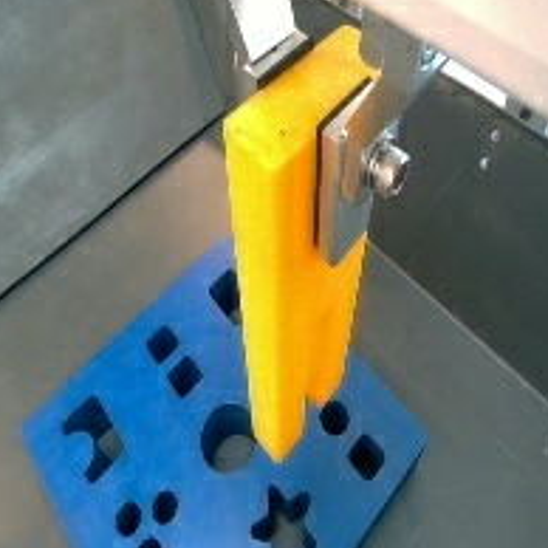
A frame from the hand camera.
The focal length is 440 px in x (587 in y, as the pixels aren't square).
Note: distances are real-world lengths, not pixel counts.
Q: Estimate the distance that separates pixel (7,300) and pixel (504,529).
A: ~19.6 inches
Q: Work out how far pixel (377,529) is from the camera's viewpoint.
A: ~13.5 inches
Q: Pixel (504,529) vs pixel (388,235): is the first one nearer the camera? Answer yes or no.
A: Yes
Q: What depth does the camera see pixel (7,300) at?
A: ~18.4 inches
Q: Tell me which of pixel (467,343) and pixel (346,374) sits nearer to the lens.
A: Pixel (346,374)
